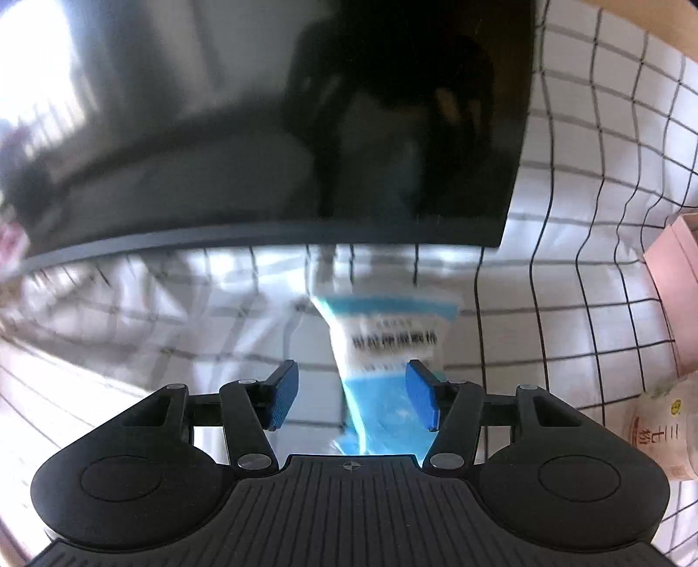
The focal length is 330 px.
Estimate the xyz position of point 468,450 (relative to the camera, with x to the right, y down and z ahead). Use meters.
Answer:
(0.027, 0.037, 0.064)

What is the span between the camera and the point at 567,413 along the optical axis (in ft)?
0.22

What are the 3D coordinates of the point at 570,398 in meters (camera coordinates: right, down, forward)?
(0.150, 0.075, 0.175)

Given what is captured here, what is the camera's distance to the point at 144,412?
0.07 m

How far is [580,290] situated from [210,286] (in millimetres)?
291

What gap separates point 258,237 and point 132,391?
144 millimetres

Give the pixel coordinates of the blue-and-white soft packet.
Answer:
(384, 349)

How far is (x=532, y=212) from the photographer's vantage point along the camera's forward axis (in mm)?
195

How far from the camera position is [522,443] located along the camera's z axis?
6.1 cm

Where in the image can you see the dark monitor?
(261, 130)

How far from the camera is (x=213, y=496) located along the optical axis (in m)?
0.05

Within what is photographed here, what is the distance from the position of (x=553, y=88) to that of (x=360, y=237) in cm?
19.0

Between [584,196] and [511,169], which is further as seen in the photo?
[584,196]

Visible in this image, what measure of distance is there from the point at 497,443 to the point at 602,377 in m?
0.09

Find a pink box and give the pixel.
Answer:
(672,287)

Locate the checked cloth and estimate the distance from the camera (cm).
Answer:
(567,305), 20.4 cm

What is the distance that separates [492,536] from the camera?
0.130ft

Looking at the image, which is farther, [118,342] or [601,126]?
[118,342]

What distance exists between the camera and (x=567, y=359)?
0.19m

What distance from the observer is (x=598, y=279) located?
8.05 inches

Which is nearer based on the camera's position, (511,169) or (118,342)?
(511,169)
